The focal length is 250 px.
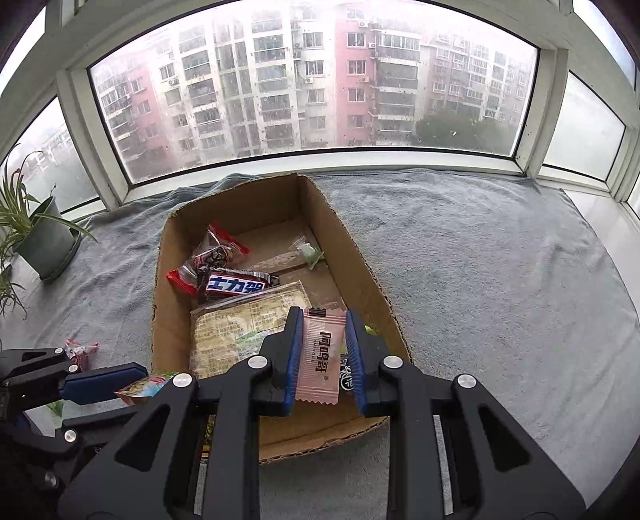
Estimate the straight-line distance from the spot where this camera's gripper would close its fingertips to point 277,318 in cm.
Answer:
5.9

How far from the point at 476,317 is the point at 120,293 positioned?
0.430 meters

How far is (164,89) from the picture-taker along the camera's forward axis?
10.67 inches

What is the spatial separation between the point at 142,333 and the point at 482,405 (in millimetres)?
298

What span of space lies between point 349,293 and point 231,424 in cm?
17.7

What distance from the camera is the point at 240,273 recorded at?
0.732 ft

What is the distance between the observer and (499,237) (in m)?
0.282

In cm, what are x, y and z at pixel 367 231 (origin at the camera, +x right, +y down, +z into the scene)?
(5.6, -2.6, 29.8)

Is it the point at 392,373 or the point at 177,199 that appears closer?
the point at 392,373

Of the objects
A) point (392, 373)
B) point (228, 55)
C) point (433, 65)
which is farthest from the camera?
point (433, 65)

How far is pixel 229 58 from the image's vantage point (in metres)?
0.261

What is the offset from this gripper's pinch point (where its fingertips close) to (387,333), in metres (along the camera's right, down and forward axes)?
(0.045, 0.019, 0.033)

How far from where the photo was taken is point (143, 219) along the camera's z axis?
0.342m

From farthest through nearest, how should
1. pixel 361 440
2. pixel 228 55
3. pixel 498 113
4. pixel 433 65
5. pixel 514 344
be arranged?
pixel 498 113 > pixel 433 65 > pixel 228 55 > pixel 514 344 > pixel 361 440

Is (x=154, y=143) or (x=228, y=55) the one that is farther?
(x=154, y=143)

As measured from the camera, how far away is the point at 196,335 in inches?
6.75

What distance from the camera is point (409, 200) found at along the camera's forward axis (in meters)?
0.338

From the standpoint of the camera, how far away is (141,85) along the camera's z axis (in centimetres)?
25.2

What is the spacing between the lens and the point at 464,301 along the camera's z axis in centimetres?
22.5

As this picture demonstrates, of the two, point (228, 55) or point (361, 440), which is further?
point (228, 55)

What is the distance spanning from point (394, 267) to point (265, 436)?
0.687ft

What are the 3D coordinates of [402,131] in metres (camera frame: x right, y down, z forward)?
(0.142, -0.214, 0.380)

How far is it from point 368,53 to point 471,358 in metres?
0.415

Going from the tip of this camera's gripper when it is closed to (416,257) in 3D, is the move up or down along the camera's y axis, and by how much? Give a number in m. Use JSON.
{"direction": "up", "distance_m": 0.032}

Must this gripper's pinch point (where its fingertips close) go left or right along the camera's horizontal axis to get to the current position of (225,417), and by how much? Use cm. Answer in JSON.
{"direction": "left", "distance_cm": 2.6}

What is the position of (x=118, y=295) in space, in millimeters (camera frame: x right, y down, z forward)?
(-273, 56, 245)

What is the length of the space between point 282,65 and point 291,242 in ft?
0.875
